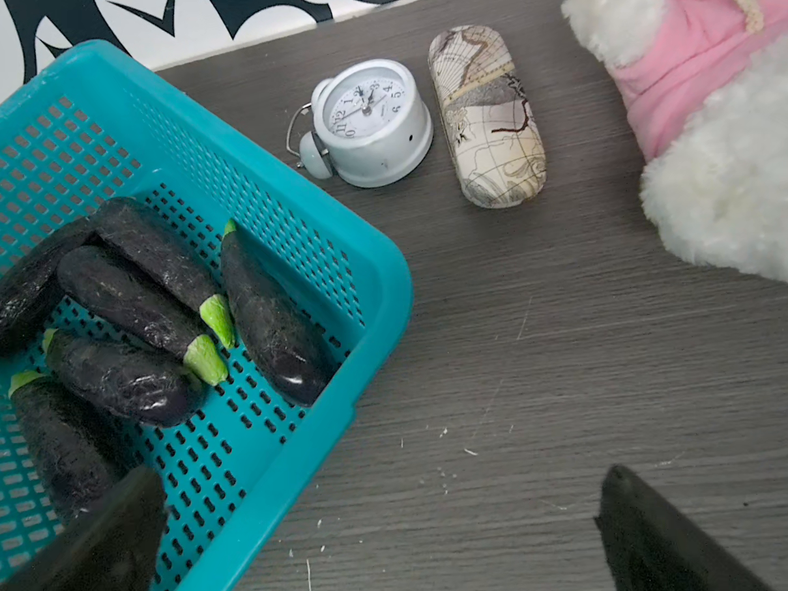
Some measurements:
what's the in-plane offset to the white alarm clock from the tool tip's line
left 0.7 in, up 0.6 in
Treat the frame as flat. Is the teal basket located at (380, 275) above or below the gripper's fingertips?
above
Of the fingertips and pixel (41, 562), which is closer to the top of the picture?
the fingertips
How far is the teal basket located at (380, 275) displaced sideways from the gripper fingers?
left 0.3 in
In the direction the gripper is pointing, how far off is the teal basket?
4.3 in
